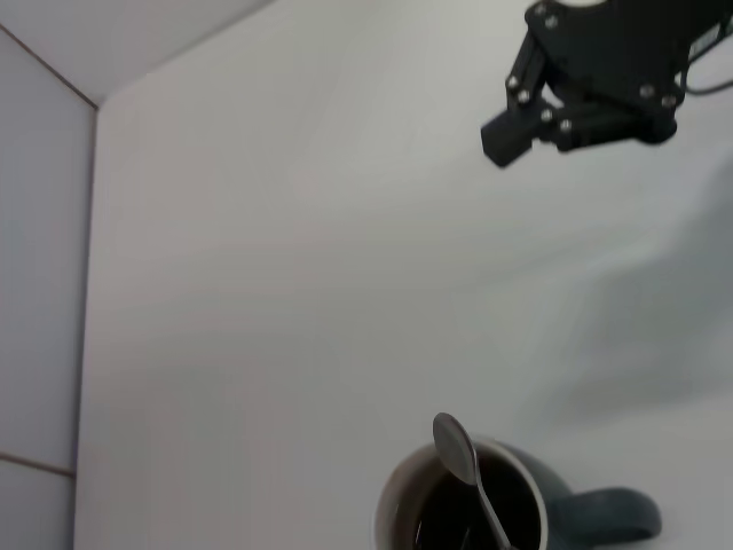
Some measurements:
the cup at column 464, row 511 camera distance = 14.2 inches
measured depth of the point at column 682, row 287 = 15.4 inches
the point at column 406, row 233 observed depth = 19.3 inches
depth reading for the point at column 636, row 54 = 10.8 inches
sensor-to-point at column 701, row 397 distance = 14.3 inches
